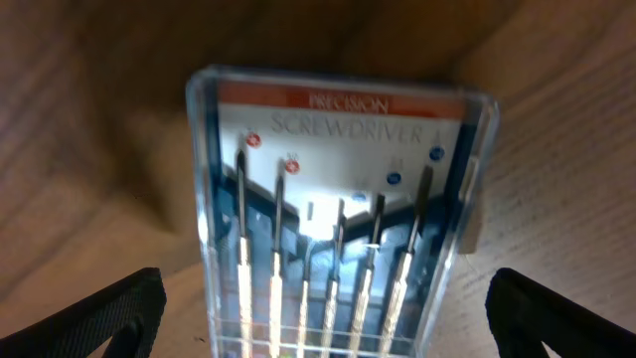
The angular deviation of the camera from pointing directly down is 25°.
